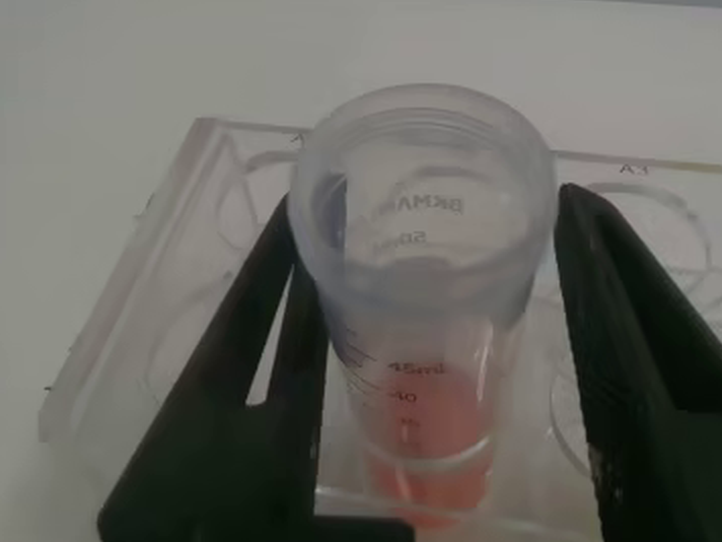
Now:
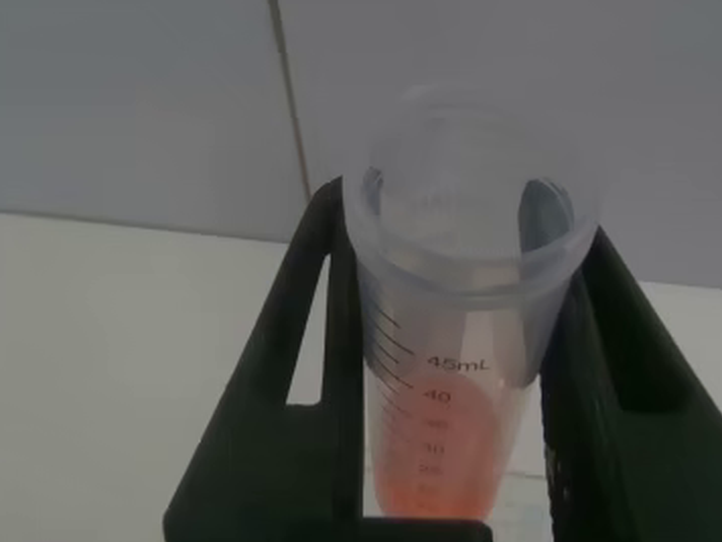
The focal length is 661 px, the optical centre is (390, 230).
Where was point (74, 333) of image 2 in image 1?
out of view
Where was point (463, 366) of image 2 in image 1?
moved
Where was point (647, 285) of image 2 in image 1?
[679, 15]
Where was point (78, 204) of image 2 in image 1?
out of view
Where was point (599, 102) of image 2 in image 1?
out of view
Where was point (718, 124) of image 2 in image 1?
out of view
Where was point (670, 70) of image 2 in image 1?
out of view
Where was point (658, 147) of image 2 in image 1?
out of view
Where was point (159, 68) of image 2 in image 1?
out of view
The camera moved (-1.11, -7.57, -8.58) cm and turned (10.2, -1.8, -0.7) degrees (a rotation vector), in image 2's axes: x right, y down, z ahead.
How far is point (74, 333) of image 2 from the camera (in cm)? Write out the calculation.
Match in image 1: out of view, so can't triangulate
Depth ≈ 39.2 cm
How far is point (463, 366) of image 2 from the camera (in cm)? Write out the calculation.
Match in image 1: it moved, so can't triangulate
Depth ≈ 9.9 cm
